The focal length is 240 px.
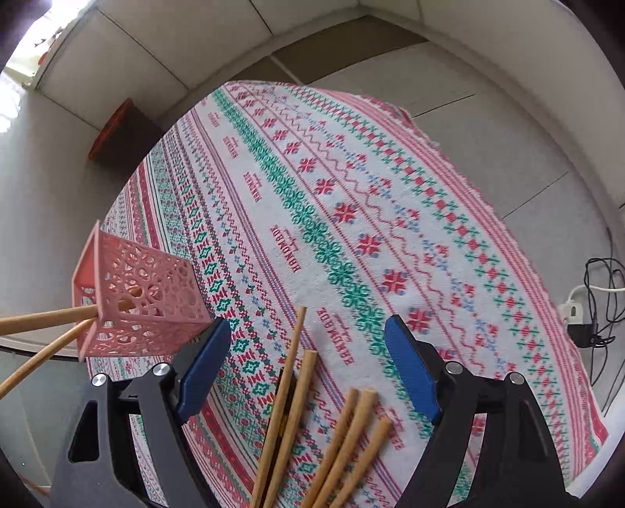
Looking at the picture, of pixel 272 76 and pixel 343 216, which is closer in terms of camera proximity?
pixel 343 216

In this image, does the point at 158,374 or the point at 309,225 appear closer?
the point at 158,374

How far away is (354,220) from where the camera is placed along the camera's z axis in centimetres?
16.1

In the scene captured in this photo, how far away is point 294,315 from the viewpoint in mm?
161

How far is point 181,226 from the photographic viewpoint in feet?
0.754

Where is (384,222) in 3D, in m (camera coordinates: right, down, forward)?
(0.050, -0.024, 0.153)

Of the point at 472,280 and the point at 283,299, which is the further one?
the point at 283,299

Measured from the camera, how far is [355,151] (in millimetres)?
175

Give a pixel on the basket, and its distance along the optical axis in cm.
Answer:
[141,297], 12.9 cm

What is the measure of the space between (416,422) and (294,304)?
116 millimetres

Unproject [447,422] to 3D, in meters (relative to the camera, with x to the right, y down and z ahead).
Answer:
(0.039, 0.046, 0.048)

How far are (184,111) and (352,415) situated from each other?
116.2cm

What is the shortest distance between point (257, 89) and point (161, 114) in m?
0.862

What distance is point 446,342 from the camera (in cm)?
12.1

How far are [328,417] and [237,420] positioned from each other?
7.8cm

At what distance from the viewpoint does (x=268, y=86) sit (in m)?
0.252

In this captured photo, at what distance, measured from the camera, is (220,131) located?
245mm

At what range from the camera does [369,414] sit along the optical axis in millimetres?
126
